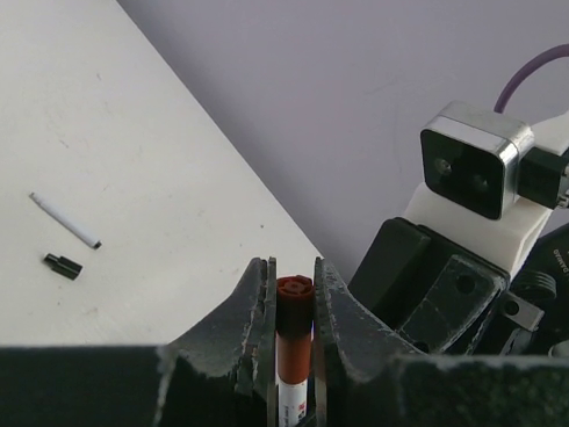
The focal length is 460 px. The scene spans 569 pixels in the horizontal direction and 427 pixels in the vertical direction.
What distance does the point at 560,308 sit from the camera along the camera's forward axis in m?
0.232

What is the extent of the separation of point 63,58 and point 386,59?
0.457m

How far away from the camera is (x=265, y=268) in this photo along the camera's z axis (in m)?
0.131

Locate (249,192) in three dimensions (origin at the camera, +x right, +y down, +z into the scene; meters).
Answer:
(-0.057, -0.035, 0.742)

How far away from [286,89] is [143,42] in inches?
9.99

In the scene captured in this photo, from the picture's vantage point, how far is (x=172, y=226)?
581mm

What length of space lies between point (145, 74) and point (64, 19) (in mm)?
132

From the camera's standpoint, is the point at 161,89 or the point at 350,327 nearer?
the point at 350,327

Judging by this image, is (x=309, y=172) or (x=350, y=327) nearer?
(x=350, y=327)

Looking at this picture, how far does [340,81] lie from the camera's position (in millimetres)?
725

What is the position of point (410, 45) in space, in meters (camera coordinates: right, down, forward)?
(0.187, -0.249, 0.668)

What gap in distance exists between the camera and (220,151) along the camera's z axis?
751 mm

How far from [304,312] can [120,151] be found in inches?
20.52

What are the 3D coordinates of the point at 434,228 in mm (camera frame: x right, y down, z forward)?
(72, 7, 215)

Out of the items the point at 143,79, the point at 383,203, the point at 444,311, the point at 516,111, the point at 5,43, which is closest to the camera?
the point at 444,311

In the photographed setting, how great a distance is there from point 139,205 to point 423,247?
43.5cm

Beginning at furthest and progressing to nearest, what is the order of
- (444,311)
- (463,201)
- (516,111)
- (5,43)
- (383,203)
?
1. (383,203)
2. (516,111)
3. (5,43)
4. (463,201)
5. (444,311)

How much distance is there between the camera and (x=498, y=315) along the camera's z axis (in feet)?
0.618

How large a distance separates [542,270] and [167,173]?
1.645ft

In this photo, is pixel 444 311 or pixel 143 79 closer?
pixel 444 311

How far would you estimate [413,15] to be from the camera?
2.141 ft

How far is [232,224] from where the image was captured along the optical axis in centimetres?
66.8

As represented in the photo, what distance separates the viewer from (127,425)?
0.031m
